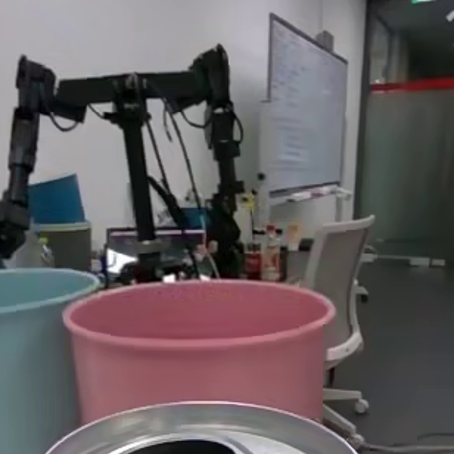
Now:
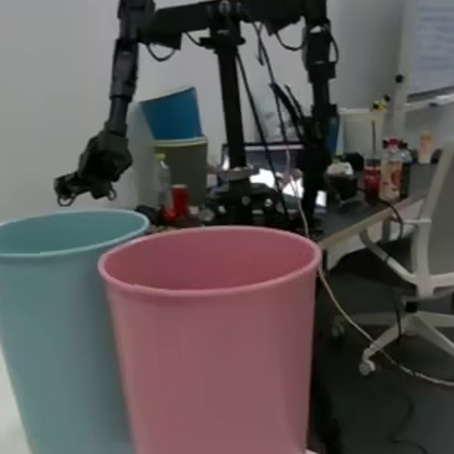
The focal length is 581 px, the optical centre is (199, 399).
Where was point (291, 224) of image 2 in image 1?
hidden
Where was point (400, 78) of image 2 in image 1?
[262, 176]
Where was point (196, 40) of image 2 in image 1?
[101, 114]
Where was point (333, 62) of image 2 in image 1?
[238, 141]
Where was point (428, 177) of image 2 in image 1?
[301, 261]
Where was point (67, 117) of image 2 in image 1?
out of view
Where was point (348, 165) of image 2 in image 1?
hidden
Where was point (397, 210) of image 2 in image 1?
hidden
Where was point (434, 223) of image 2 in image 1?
hidden
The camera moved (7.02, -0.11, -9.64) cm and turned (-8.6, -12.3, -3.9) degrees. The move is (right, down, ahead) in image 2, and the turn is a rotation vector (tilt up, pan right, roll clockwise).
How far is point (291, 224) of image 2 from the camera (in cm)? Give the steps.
Match in image 1: hidden, so can't triangulate
Depth by eye ≈ 106.7 cm
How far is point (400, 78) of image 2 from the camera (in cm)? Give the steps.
Match in image 1: (262, 176)
Lens distortion: too large to triangulate
Depth by eye ≈ 293.8 cm
